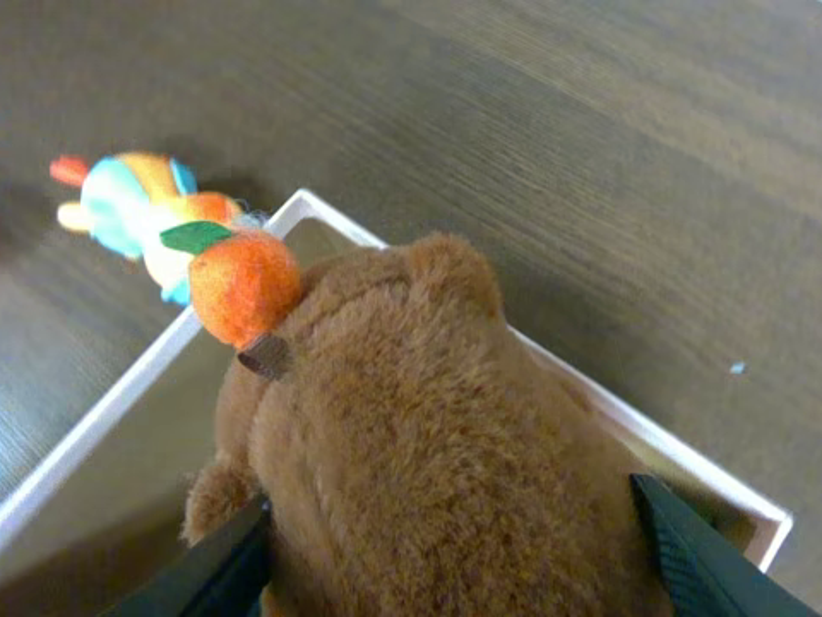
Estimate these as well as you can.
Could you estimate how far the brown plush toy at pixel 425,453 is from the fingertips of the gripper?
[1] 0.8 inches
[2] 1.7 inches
[1] 0.8 inches
